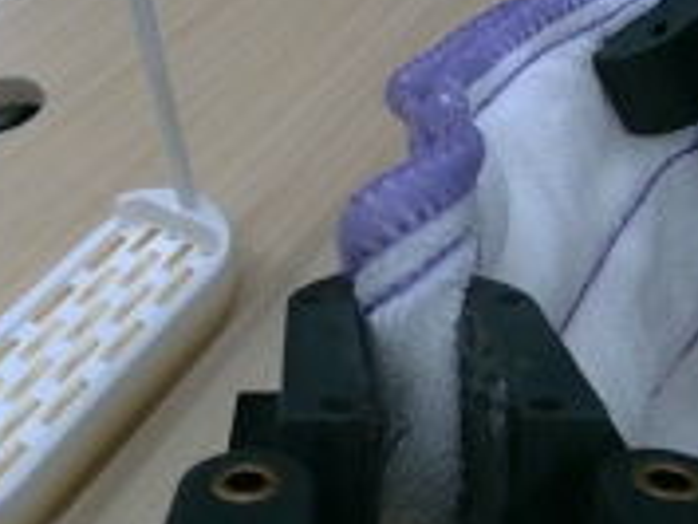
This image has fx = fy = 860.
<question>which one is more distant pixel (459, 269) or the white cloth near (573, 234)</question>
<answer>The white cloth near (573, 234) is the more distant one.</answer>
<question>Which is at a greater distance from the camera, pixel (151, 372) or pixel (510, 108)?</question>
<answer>I think pixel (151, 372).</answer>
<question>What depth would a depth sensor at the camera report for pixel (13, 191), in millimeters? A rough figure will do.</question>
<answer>I'd estimate 399 mm.</answer>
